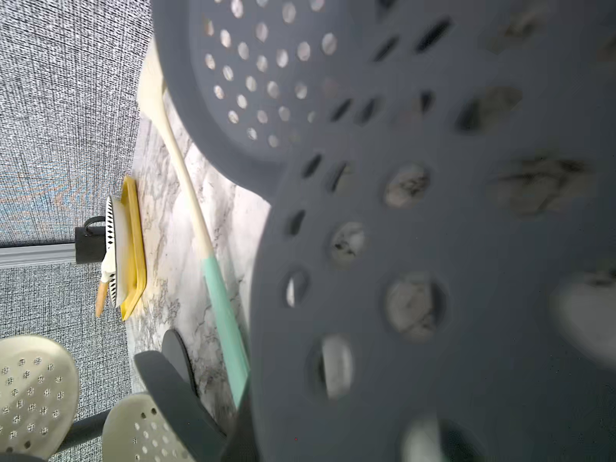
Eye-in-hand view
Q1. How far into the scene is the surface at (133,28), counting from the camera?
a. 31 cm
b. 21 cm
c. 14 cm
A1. a.

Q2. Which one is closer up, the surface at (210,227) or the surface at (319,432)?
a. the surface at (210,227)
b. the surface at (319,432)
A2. b.

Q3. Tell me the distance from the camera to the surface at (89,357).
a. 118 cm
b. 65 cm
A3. b.

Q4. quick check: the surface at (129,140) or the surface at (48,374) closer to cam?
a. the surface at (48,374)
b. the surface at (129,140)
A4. a.

